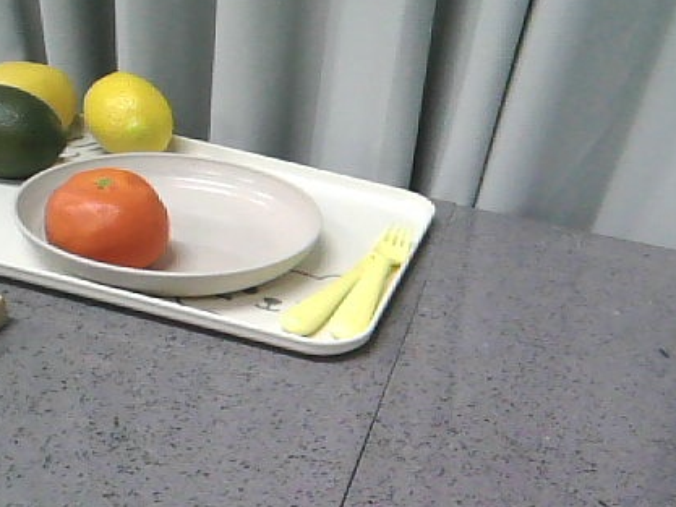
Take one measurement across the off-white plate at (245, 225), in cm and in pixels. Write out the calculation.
True span ≈ 19.3 cm
Edges: (18, 224), (321, 224)
Span in pixels = 321 - 18 = 303 px
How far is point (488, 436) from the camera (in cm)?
42.6
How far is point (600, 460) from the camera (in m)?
0.424
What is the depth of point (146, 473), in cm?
36.4
